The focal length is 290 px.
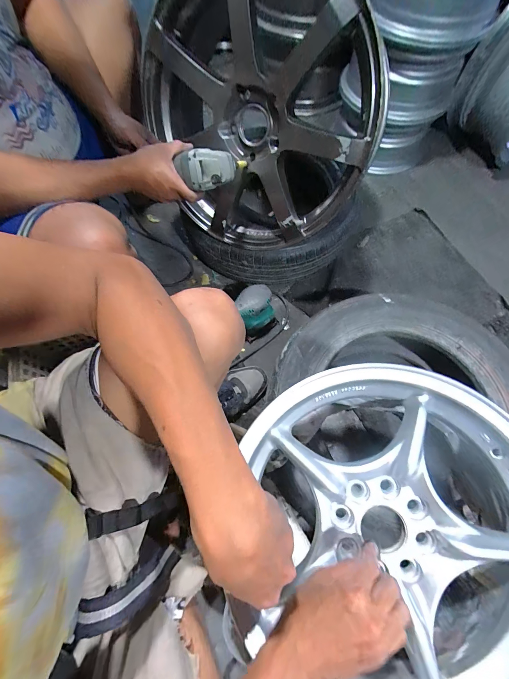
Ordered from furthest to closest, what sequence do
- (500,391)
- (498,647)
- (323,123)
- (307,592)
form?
1. (323,123)
2. (500,391)
3. (498,647)
4. (307,592)

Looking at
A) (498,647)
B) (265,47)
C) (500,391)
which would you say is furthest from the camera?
(265,47)

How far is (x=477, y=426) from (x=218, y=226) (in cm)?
65.9

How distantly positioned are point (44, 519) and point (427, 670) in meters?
0.417

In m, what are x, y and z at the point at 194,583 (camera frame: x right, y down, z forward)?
(-0.099, 0.402, 0.477)

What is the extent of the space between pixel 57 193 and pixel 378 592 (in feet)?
2.157

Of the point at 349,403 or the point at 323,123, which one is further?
the point at 323,123

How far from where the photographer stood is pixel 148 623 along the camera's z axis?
39.3 centimetres

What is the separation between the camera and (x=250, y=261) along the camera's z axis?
2.480 ft

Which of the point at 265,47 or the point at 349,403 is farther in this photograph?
the point at 265,47

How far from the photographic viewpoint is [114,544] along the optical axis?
35.1 centimetres

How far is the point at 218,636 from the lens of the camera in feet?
1.858

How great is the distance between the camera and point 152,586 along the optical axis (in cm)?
39.1

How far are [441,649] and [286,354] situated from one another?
0.474m

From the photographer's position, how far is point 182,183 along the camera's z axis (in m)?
0.520

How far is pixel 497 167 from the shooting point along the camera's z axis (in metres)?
1.032

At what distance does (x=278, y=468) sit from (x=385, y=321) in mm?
393

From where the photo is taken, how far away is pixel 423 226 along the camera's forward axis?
3.114ft

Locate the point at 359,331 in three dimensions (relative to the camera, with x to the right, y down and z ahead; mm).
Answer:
(237, -17, 652)

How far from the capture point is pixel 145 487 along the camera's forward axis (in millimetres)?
421

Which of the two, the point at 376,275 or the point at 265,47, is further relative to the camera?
the point at 376,275

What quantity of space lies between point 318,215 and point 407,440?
49.4 centimetres

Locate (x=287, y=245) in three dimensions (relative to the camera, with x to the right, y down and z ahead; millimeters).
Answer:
(80, -227, 703)
